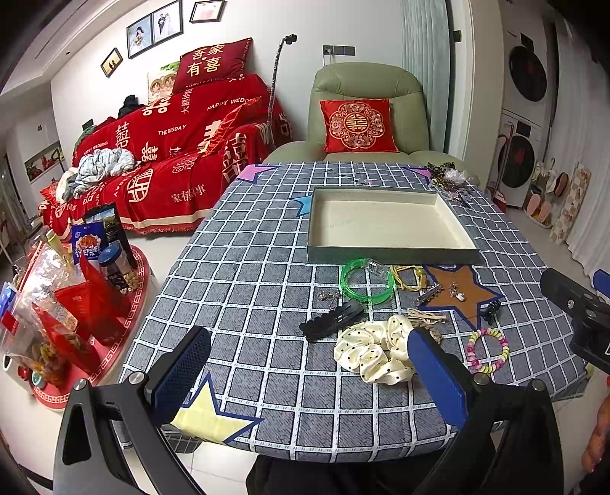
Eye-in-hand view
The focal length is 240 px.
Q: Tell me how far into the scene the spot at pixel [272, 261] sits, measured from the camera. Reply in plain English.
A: The depth is 36.9 cm.
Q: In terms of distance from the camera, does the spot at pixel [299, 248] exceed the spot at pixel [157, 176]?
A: no
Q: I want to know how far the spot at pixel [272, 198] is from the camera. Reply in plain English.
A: Approximately 53.5 cm.
